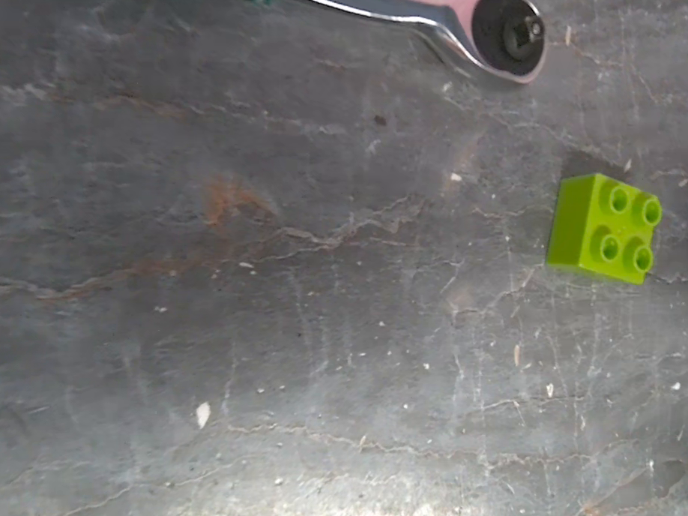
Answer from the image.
Query: Would a 2.5 cm slot accommodate the lime brick seen at (608,217) widthwise? Write 1 for yes and 0 for no.
Result: 0
Query: How much distance separates the camera from the lime brick seen at (608,217) (cm)? Tell me briefly.
Result: 17.9 cm or so.
